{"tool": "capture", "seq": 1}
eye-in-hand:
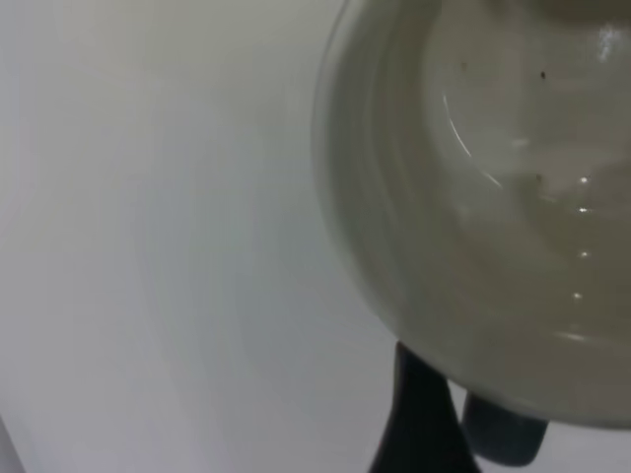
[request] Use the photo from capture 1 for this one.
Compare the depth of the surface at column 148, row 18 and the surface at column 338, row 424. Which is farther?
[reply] The surface at column 338, row 424
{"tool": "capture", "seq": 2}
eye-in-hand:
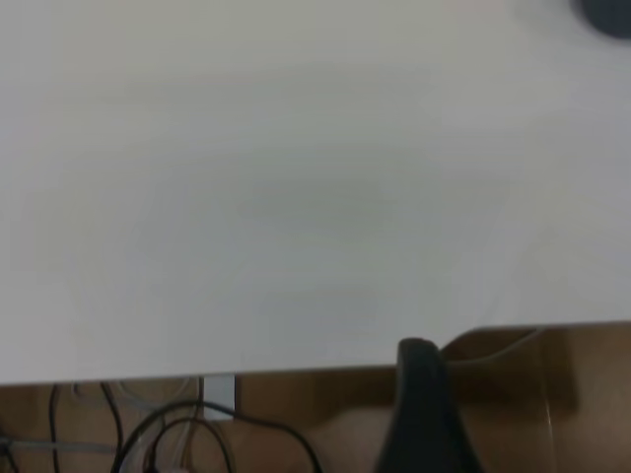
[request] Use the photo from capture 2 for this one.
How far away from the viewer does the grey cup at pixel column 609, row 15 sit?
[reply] ~499 mm
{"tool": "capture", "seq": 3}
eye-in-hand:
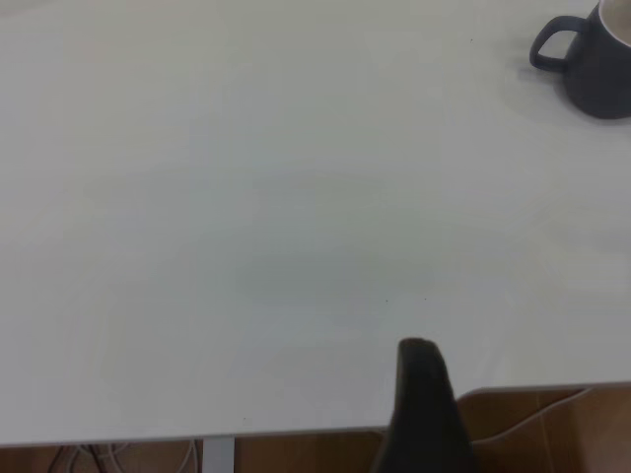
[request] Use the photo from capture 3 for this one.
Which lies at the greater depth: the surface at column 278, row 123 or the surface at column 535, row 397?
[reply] The surface at column 535, row 397
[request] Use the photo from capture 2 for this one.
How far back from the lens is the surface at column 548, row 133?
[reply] ~493 mm
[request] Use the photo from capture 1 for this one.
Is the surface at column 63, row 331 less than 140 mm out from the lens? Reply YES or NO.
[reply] NO
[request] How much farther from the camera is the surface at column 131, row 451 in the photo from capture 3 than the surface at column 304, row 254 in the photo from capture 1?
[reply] 953 mm
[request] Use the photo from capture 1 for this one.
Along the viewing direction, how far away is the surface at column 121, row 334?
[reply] ~279 mm
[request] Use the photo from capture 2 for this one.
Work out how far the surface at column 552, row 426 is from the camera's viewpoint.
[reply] ~1190 mm
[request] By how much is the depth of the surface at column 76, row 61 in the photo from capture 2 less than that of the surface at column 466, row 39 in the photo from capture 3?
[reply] 81 mm
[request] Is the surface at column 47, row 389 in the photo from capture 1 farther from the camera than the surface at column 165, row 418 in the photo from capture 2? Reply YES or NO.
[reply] NO
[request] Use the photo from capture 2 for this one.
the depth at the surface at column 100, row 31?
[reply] ~531 mm
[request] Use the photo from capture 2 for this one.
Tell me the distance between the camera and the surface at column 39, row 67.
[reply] ~522 mm
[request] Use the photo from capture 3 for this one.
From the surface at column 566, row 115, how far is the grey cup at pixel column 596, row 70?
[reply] ~58 mm
